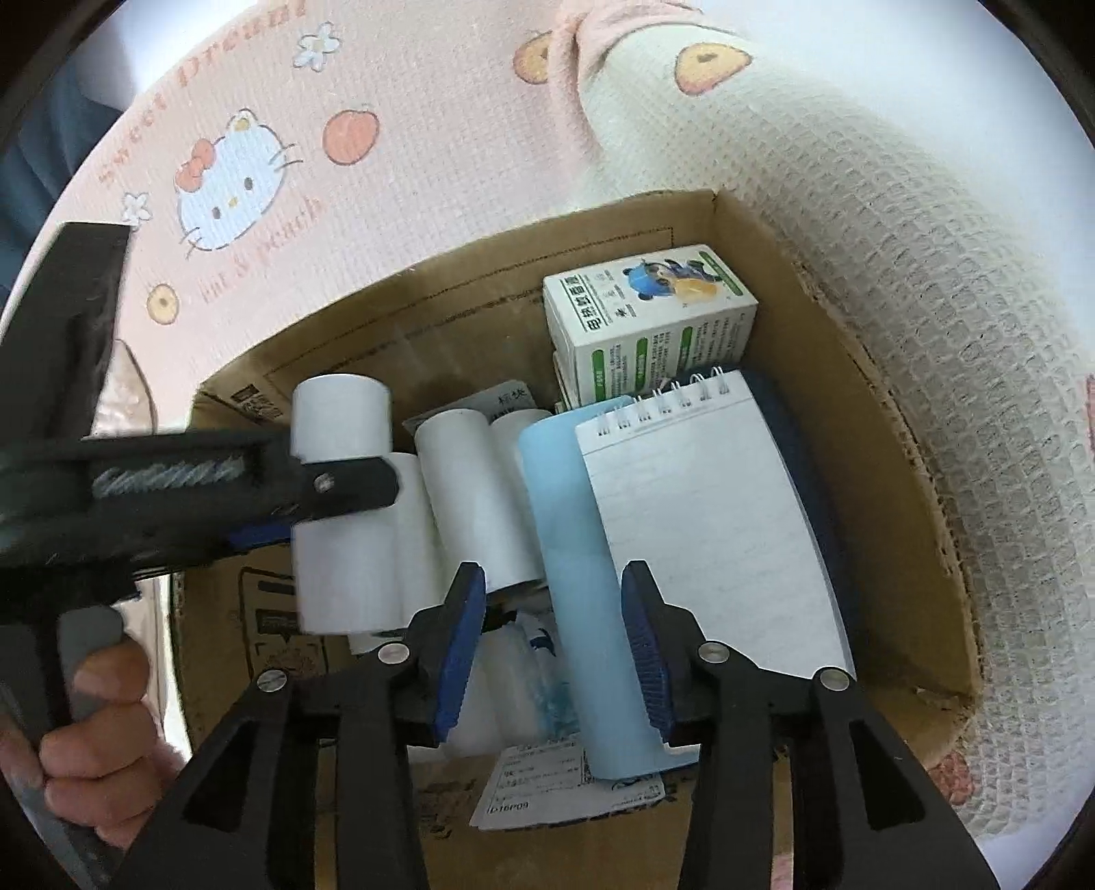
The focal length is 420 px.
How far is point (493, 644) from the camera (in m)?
0.233
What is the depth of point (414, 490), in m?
0.216
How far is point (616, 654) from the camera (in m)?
0.155
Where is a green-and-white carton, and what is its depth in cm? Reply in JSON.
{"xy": [633, 322], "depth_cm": 16.7}
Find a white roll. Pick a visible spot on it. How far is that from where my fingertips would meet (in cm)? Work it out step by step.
Where the fingertips would meet: pixel (551, 577), depth ≈ 12.9 cm
White roll: pixel (484, 526), depth ≈ 20.6 cm
Ahead = object depth - fingertip depth = 20.6 - 12.9 = 7.7 cm
Right of the fingertips ≈ -3.3 cm
Down from the fingertips ≈ -0.4 cm
Distance = √(ahead² + right² + down²) = √(7.7² + (-3.3)² + (-0.4)²) = 8.4 cm
